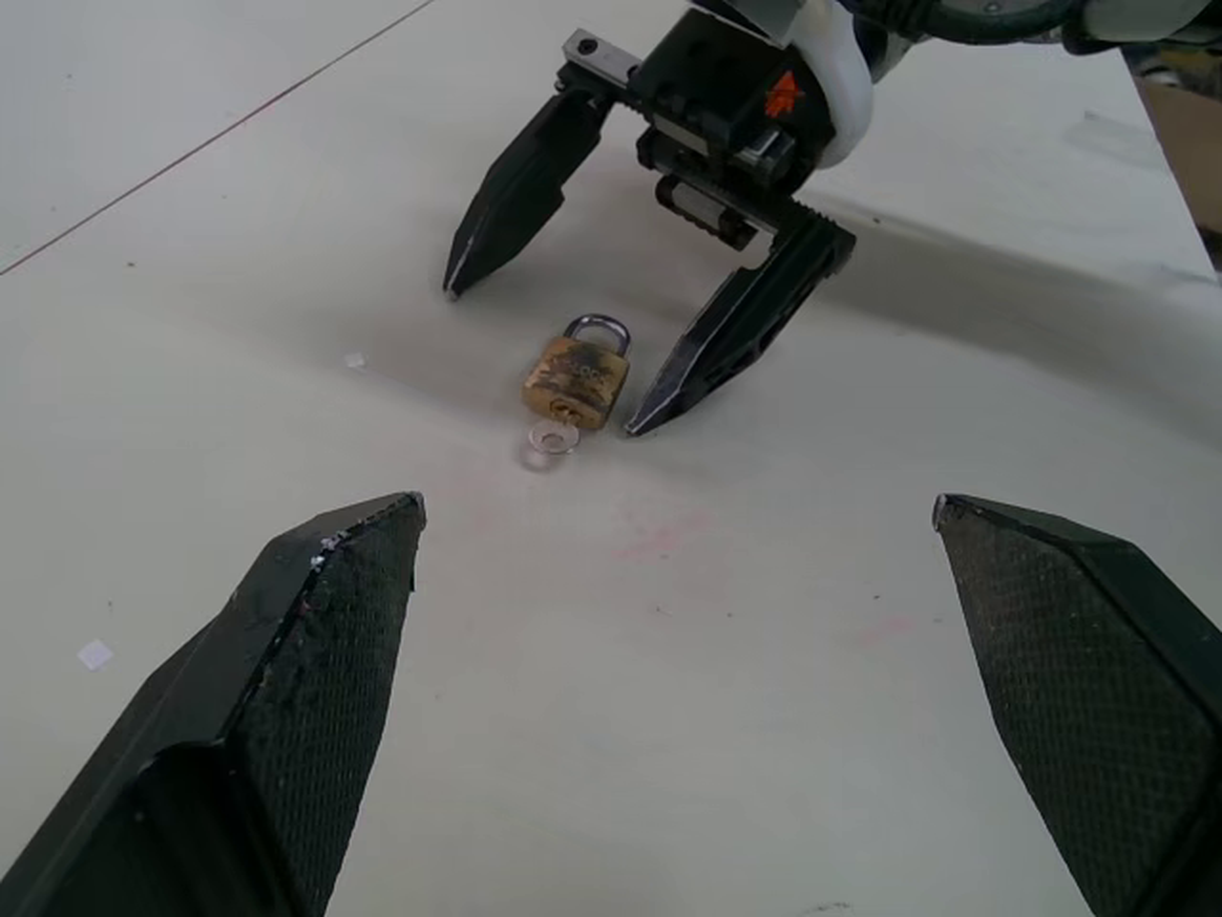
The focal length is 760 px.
Prompt: Compute the depth of the padlock in camera coordinates.
Response: Approx. 0.199 m.

Prompt: Is the padlock more than 0.04 m in width? Yes or no?
Response: No.

